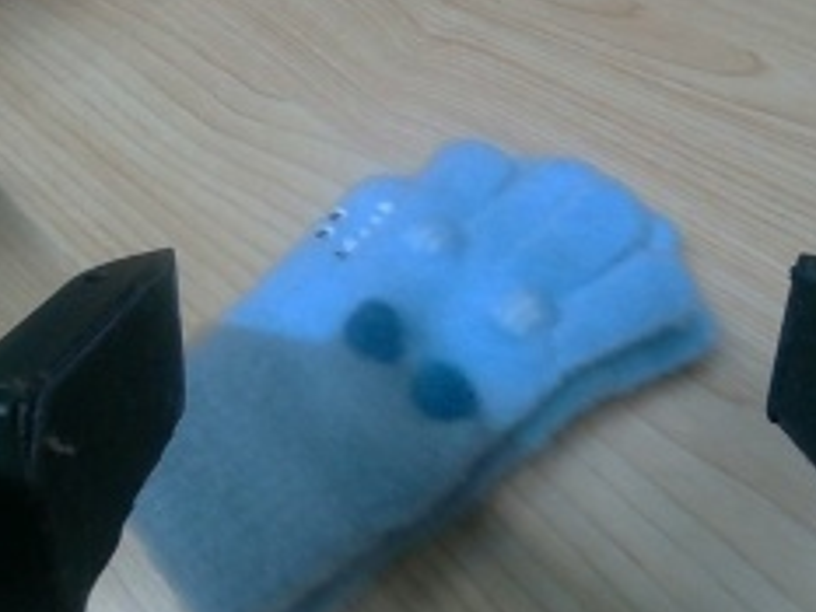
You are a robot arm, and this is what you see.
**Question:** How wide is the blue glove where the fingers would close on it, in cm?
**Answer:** 7.1

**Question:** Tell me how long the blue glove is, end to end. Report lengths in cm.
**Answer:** 13.0

